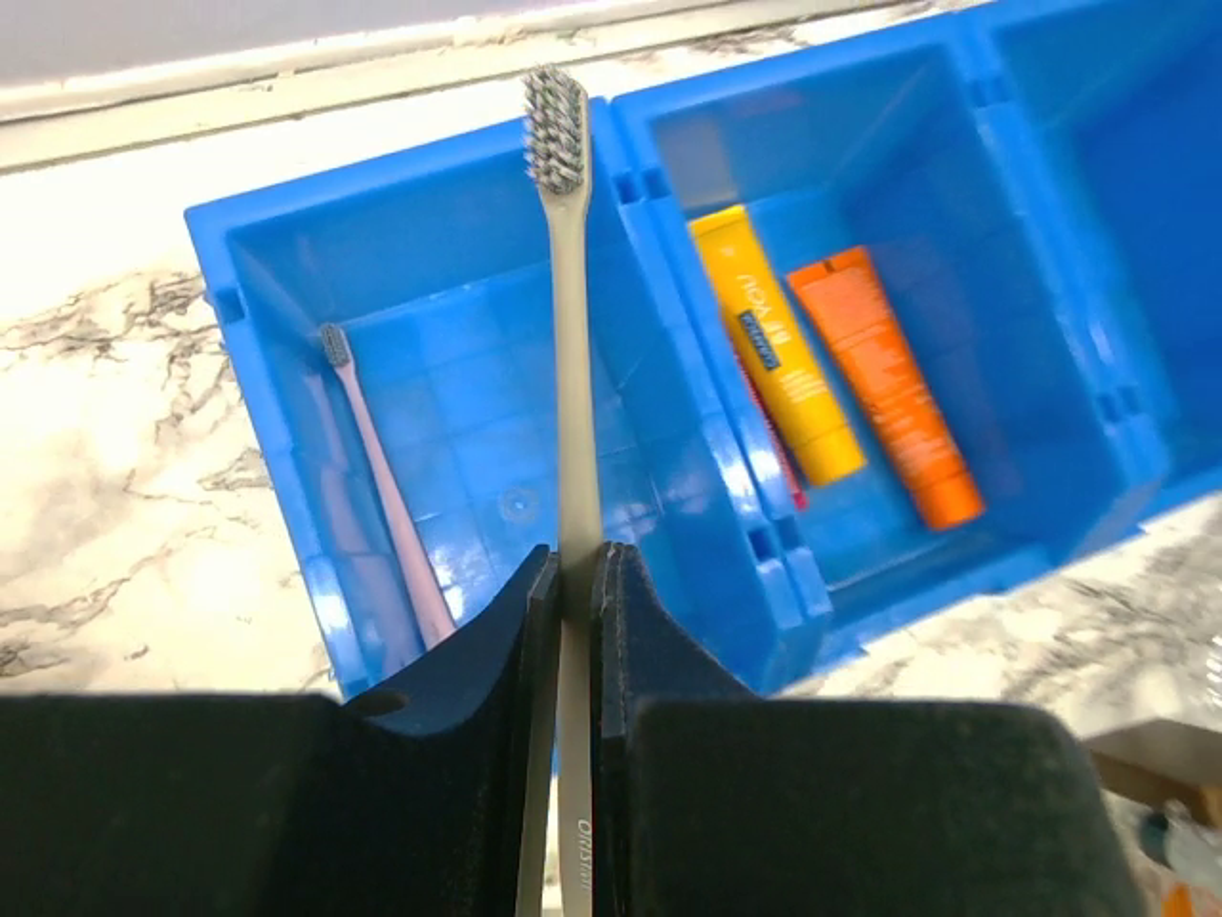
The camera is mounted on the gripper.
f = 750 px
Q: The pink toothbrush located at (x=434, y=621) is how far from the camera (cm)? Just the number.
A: 33.7
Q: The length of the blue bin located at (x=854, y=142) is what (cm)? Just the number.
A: 24.2
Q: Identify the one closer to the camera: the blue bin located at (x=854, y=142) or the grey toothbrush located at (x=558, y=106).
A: grey toothbrush
